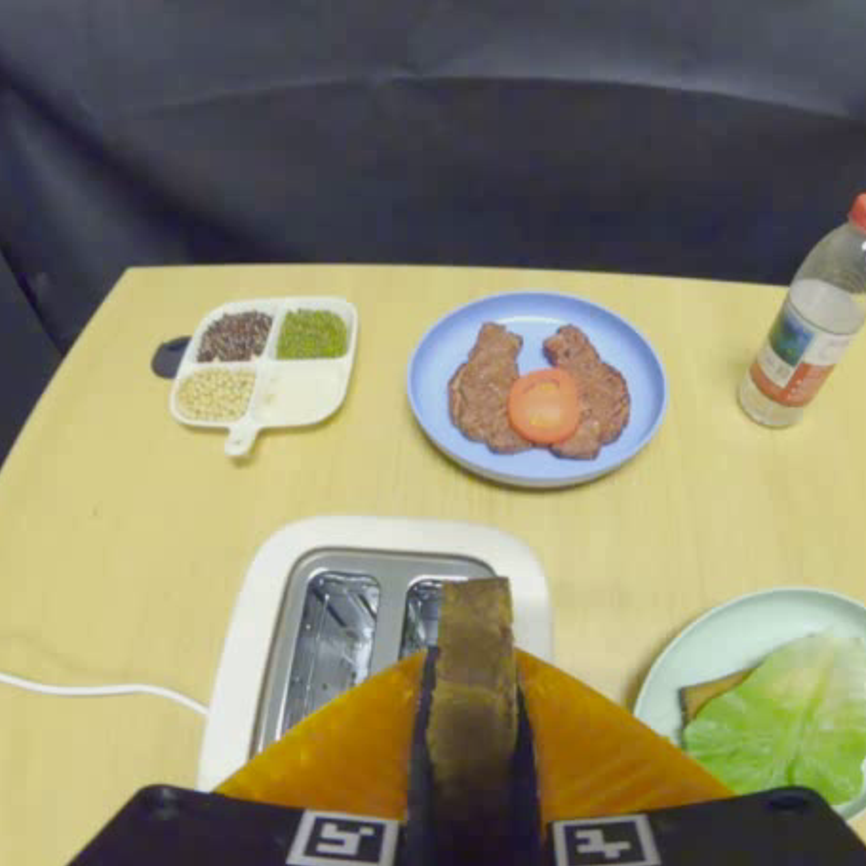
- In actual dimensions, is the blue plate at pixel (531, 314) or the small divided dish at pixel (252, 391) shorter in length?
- The small divided dish
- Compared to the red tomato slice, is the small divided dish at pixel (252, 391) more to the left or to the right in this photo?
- Left
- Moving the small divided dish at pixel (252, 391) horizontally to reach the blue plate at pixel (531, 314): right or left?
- Right
